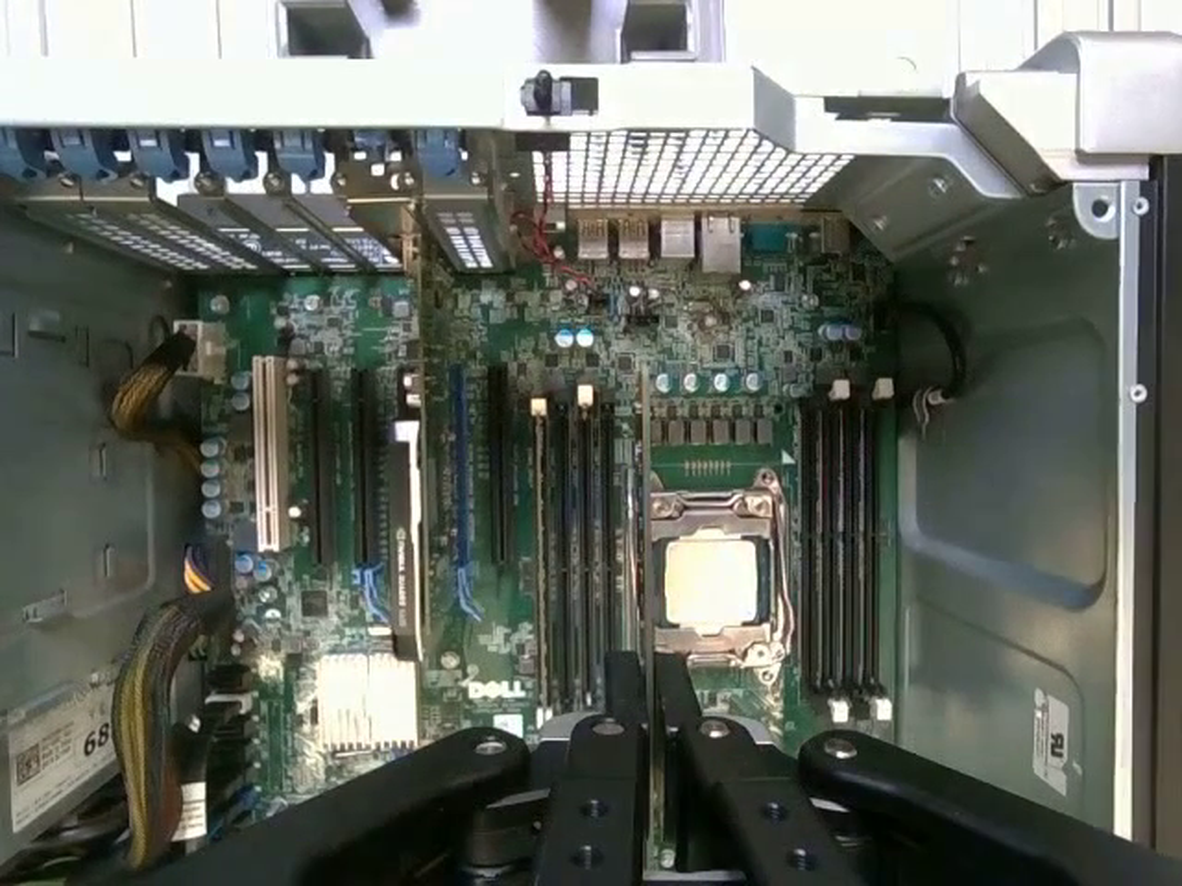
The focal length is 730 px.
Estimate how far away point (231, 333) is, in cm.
32.7
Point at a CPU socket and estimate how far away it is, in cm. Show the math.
Position in the image: (721, 543)
Edges: (717, 492), (726, 663)
Apparent size = sqrt((726 - 717)^2 + (663 - 492)^2) = 171 px
Real size: about 8.1 cm
Distance = focal length * real size / apparent size = 730 * 8.1 / 171 = 34.6 cm
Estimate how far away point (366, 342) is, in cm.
33.2
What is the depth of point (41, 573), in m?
0.237
